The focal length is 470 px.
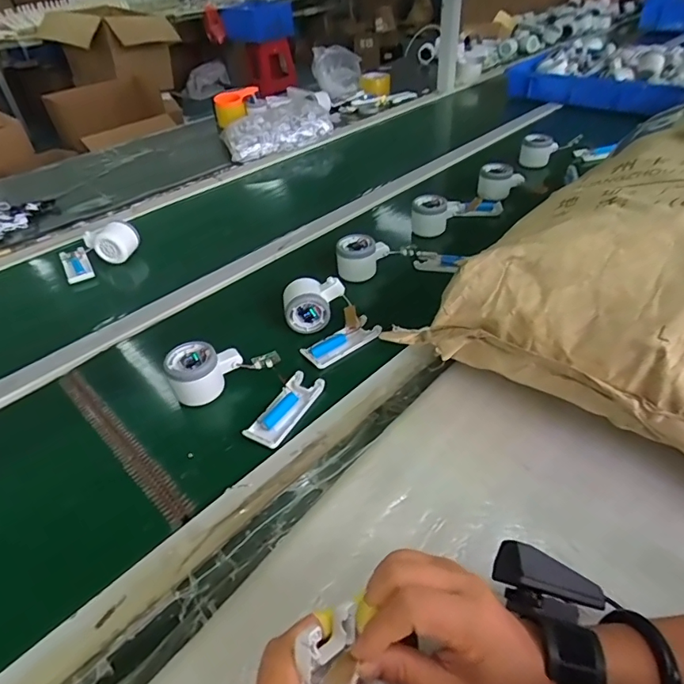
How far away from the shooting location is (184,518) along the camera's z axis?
44.4cm

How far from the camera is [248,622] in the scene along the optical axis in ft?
1.190

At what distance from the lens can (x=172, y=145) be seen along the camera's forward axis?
125.7 centimetres

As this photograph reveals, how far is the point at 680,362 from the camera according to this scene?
35.1 centimetres

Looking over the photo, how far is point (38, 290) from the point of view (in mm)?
750

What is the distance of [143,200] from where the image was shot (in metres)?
0.980

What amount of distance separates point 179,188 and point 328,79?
2.316ft

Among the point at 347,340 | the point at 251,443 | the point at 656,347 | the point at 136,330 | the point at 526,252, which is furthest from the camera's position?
the point at 136,330

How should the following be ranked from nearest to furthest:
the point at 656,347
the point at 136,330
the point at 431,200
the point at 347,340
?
the point at 656,347
the point at 347,340
the point at 136,330
the point at 431,200

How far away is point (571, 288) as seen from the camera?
38.6 centimetres

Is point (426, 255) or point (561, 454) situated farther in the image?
point (426, 255)

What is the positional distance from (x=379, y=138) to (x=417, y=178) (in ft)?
1.728

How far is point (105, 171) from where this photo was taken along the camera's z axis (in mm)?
1125

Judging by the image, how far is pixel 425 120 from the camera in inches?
57.81

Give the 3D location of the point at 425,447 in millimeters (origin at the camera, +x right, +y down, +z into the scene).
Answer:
(82, 104, 464)

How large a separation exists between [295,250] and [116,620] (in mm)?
548

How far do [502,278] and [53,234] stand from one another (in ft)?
2.833

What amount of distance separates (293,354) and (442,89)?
3.909 ft

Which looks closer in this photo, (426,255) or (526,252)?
(526,252)

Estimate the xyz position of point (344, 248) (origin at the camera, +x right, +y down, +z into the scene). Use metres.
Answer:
(0.004, -0.138, 0.701)

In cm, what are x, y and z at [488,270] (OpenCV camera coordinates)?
(13.2, -6.5, 42.9)

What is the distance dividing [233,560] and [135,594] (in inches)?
3.17

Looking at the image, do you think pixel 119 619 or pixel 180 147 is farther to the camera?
pixel 180 147
